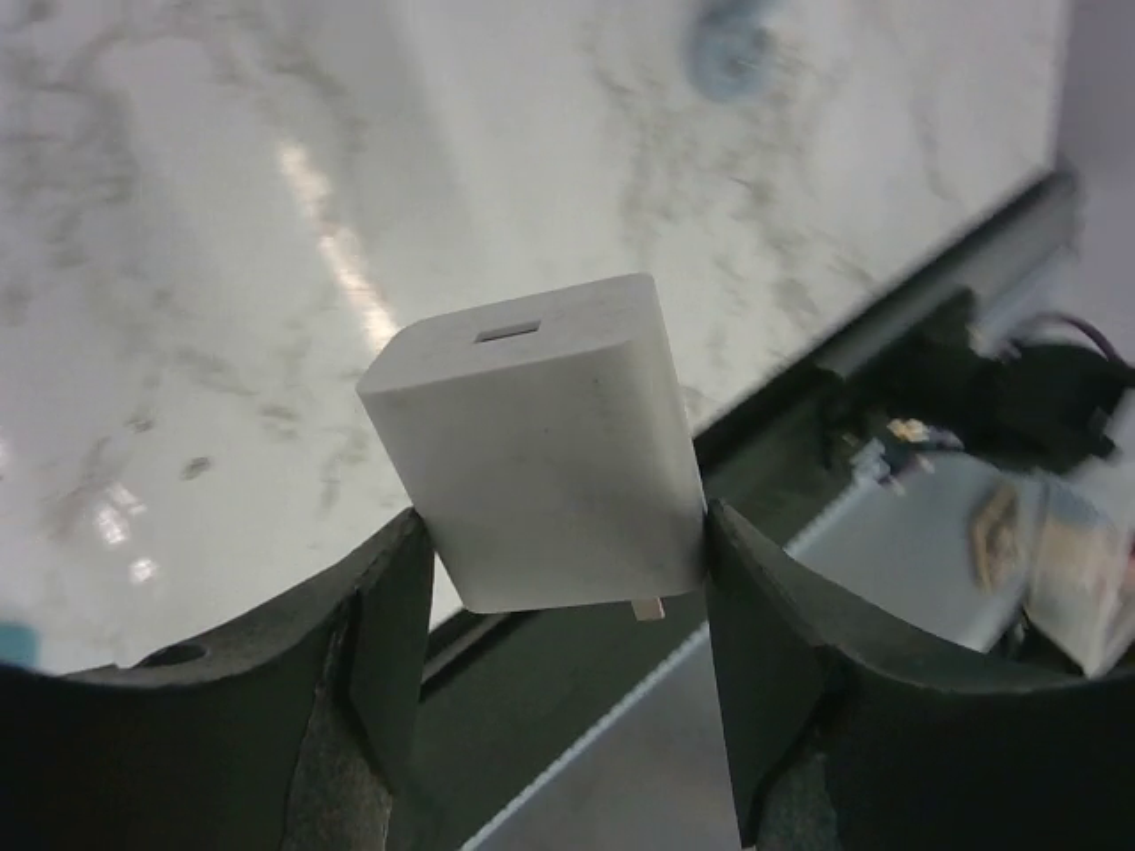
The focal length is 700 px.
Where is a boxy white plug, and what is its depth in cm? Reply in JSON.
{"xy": [529, 421], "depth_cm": 11.7}
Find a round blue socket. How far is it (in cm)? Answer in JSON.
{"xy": [18, 639], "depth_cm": 24.3}
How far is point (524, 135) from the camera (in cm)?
29.8
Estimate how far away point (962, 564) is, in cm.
77.0
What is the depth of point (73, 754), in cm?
4.4
